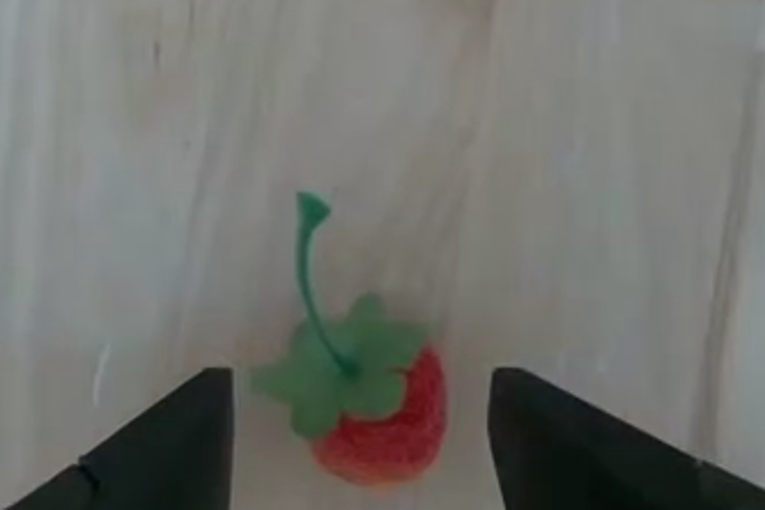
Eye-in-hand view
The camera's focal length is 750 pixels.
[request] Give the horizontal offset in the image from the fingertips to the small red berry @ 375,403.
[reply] Right: 0.2 centimeters
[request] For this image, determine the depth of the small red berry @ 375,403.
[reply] 11.8 centimeters
